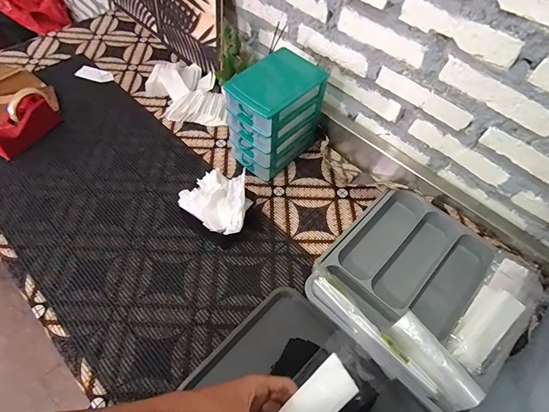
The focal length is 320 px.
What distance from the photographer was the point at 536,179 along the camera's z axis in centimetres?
57.1

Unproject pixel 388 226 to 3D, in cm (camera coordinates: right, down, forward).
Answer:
(25.3, 4.6, 72.4)

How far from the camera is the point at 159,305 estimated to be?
61.0 cm

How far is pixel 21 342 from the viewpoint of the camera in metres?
1.38

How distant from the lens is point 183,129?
0.88 metres

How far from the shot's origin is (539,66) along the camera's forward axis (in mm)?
481

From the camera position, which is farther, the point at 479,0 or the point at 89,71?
the point at 89,71

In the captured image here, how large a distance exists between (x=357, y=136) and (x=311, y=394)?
624mm

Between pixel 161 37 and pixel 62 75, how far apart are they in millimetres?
338

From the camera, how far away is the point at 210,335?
0.59 metres

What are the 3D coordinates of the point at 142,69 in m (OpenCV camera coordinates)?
(-0.430, -0.442, 1.046)

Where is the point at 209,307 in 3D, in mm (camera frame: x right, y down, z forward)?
(-125, 195, 614)

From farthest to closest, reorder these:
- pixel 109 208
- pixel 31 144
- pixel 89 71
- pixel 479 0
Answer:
1. pixel 89 71
2. pixel 31 144
3. pixel 109 208
4. pixel 479 0

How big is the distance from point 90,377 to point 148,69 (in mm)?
907

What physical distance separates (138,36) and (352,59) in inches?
32.07

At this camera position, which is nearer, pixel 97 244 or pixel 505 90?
pixel 505 90

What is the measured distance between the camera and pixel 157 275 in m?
0.64

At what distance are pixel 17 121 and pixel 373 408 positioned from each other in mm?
1000

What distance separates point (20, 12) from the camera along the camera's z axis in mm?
1721

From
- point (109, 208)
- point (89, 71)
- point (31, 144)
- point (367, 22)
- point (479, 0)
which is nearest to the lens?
point (479, 0)

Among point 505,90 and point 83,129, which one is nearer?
point 505,90

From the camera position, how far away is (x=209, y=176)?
2.173ft

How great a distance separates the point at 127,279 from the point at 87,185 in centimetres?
27.5
